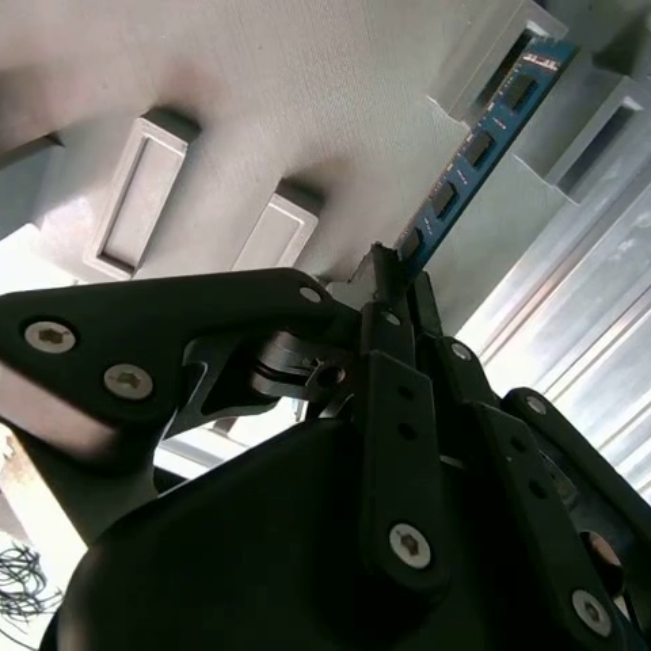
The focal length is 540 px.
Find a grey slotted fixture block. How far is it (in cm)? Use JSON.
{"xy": [156, 148], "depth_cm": 17.0}
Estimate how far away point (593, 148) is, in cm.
15.8
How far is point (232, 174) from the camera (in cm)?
18.4
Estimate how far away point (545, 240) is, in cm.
20.1
